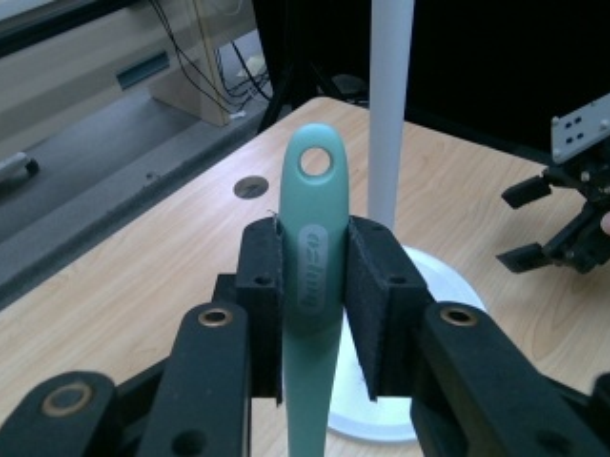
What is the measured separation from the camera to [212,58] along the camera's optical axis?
167.4 cm

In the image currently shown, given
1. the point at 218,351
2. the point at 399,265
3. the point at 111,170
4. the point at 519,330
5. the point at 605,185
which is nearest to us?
the point at 218,351

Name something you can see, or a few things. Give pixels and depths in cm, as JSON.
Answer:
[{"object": "spatula", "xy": [309, 237], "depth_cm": 10.0}]

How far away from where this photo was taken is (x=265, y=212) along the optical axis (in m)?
0.532

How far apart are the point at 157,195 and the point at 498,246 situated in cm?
135.1

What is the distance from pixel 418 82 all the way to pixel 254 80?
0.847m

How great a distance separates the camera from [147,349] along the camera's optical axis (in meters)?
0.404

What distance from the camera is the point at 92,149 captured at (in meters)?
1.832

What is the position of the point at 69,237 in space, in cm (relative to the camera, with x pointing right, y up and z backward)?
(-85.3, -3.1, -142.7)

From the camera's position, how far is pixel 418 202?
0.519m

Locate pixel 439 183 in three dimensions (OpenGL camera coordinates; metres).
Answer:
(0.168, 0.057, -0.539)

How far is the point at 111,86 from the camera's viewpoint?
1.410 meters

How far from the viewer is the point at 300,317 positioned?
0.115 metres

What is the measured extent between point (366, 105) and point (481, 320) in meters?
1.878

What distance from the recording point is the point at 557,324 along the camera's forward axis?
0.392 m

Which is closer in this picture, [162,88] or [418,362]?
[418,362]

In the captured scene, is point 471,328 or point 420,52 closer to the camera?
point 471,328
